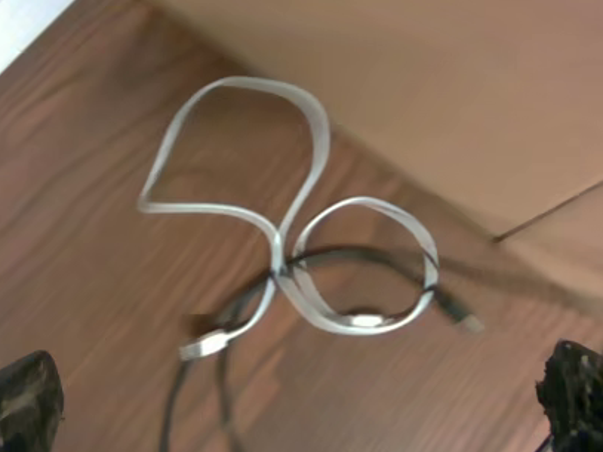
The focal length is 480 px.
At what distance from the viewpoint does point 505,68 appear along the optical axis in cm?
20.1

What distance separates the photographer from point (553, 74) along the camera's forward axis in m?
0.187

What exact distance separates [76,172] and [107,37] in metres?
0.126

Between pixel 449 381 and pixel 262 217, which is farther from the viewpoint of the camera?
pixel 262 217

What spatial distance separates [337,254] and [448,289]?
8.5 centimetres

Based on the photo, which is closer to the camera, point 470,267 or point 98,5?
point 470,267

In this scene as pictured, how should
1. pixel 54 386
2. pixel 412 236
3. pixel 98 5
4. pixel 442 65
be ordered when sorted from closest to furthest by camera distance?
pixel 54 386, pixel 442 65, pixel 412 236, pixel 98 5

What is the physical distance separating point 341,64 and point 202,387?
0.240 metres

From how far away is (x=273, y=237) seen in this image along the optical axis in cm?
36.6

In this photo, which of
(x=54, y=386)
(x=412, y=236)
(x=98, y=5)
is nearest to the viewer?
(x=54, y=386)

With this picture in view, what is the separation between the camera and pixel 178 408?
340mm

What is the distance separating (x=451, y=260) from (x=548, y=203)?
0.100 meters

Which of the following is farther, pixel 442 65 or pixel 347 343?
pixel 347 343

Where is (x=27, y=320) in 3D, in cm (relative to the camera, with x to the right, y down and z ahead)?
(-20.7, 7.2, 35.7)

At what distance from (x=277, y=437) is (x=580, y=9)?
0.984 ft

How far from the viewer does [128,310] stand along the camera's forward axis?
357 millimetres

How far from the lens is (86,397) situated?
0.343 metres

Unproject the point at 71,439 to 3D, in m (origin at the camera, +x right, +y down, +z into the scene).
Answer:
(-0.163, 0.152, 0.337)

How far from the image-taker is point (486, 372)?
0.339 metres

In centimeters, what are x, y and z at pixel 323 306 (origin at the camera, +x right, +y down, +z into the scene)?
(1.6, 5.8, 35.3)

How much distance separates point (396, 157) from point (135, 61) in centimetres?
23.6

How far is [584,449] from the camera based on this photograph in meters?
0.085

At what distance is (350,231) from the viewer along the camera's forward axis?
1.198 ft
